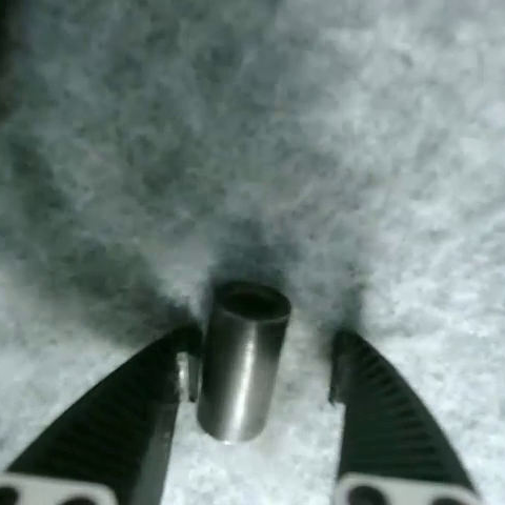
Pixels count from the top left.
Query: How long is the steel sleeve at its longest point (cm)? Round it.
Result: The span of the steel sleeve along its longest direction is 4 cm.
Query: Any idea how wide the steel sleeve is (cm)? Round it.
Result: Side to side, the width of the steel sleeve is about 2 cm.
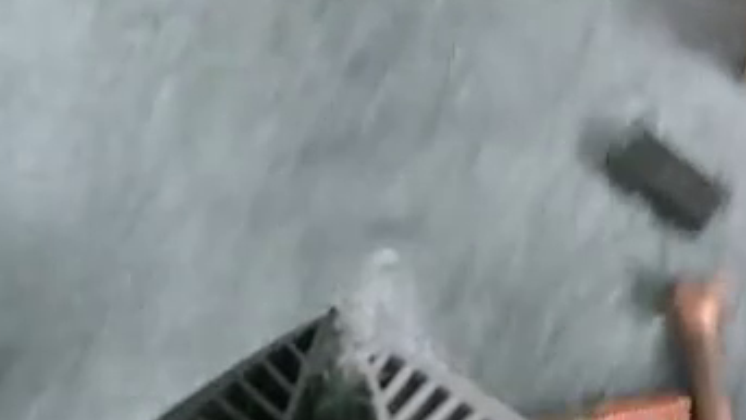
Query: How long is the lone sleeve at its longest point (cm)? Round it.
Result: The span of the lone sleeve along its longest direction is 3 cm.
